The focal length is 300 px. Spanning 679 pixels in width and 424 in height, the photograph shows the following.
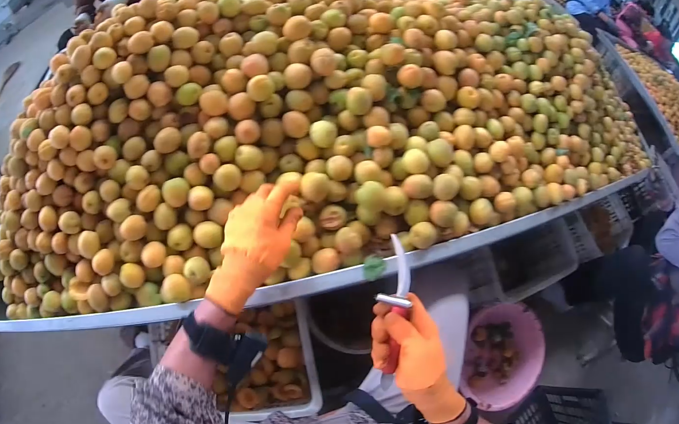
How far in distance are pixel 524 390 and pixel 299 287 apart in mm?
822

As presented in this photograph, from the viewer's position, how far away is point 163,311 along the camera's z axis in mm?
384

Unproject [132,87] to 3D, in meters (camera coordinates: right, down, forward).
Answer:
(-0.342, -0.215, 0.385)

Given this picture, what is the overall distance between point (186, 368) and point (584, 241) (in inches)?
42.23

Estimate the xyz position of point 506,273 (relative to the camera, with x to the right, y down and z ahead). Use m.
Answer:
(0.570, 0.204, 0.893)

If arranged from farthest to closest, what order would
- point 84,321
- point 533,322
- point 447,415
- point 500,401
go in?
point 533,322, point 500,401, point 84,321, point 447,415

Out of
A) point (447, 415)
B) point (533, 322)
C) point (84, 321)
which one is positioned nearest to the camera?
point (447, 415)

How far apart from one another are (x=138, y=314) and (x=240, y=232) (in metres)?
0.245

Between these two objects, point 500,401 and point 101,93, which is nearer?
point 101,93

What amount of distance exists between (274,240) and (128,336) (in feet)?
2.374

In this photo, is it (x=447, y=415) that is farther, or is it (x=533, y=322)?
(x=533, y=322)

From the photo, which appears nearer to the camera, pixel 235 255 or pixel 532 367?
pixel 235 255

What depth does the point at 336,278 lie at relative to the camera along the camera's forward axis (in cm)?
44.1

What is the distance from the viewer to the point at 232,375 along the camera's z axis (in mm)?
296

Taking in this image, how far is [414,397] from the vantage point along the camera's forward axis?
0.896ft

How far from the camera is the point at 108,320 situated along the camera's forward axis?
1.174 ft

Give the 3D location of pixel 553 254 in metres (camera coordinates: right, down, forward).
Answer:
(0.659, 0.123, 0.740)

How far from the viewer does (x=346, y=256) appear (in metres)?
0.470

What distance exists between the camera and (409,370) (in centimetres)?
27.4

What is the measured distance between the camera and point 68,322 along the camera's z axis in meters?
0.339

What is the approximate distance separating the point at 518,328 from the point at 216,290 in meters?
0.891

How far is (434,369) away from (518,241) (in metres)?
0.720

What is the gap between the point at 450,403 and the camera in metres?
0.263
